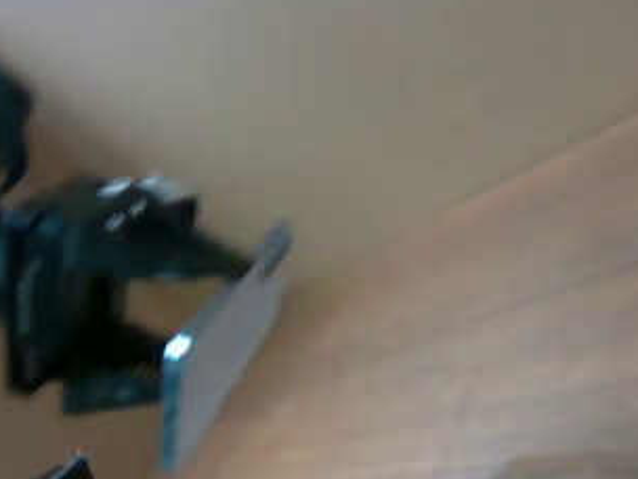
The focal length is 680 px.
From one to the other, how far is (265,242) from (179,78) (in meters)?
0.593

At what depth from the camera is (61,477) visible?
0.304 ft

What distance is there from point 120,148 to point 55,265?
2.599 ft

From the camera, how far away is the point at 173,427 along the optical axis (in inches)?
11.42

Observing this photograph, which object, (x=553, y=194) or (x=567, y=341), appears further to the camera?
(x=553, y=194)

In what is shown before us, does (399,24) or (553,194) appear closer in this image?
(553,194)

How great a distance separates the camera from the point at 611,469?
0.320m

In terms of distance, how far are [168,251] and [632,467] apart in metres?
0.243

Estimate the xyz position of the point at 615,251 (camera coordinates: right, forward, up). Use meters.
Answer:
(0.211, 0.458, -0.008)

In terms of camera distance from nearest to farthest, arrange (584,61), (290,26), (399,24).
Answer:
(584,61), (399,24), (290,26)

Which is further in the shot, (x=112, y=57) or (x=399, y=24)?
(x=112, y=57)

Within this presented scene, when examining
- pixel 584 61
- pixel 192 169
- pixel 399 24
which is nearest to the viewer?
pixel 584 61

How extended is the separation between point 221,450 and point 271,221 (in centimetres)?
34.8

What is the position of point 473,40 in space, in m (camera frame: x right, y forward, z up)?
(0.150, 0.646, 0.192)

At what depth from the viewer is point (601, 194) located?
1.765 ft

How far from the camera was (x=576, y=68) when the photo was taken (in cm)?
61.0

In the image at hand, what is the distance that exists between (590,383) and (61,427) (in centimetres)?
78.8

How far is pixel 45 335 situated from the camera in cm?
33.1

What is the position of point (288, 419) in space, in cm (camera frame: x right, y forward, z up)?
(-2.9, 71.7, -18.6)

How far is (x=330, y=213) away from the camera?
938 mm

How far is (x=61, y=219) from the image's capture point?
311 mm

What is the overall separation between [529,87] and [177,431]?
0.500 metres

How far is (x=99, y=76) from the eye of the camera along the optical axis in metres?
0.981
